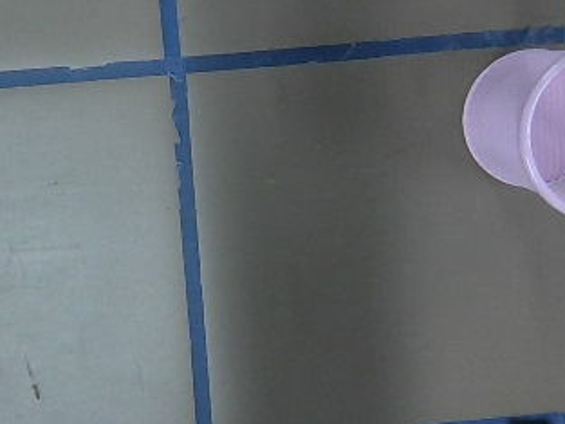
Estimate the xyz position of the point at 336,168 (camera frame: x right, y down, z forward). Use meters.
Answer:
(0.032, -0.026, 0.514)

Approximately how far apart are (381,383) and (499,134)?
0.583 feet

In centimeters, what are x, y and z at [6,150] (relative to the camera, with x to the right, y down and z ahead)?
(-16.6, -3.6, 49.0)

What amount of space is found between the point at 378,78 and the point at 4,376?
294mm

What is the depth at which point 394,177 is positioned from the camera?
0.519 meters

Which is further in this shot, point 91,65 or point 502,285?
point 502,285

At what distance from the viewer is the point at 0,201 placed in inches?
19.49

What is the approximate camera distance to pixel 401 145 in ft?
1.693

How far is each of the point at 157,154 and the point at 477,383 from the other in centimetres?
24.4

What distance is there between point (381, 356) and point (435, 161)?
125mm

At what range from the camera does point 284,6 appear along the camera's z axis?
493 millimetres

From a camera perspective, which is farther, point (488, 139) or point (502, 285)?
point (502, 285)

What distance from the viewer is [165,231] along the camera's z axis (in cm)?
51.0

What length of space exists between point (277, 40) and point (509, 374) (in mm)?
252

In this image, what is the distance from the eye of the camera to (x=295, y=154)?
51.0 centimetres

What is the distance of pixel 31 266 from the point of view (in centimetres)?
50.4

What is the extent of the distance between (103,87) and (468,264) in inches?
9.72

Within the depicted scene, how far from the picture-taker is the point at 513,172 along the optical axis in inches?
18.33

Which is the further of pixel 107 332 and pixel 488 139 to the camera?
pixel 107 332

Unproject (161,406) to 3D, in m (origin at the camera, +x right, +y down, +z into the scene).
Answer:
(-0.076, 0.122, 0.529)

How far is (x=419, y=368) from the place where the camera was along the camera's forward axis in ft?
1.780
